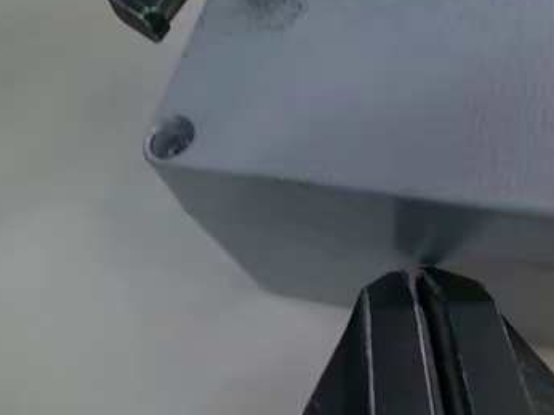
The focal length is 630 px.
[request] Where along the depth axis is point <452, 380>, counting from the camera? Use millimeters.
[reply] Roughly 70mm from the viewpoint.
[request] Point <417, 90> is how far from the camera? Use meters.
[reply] Roughly 0.086m from the viewpoint.
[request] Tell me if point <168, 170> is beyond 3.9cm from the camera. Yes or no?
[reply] yes
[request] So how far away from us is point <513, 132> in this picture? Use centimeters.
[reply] Maybe 7.8cm.
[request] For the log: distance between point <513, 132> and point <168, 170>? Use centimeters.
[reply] roughly 5.0cm
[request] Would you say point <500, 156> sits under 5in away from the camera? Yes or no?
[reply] yes
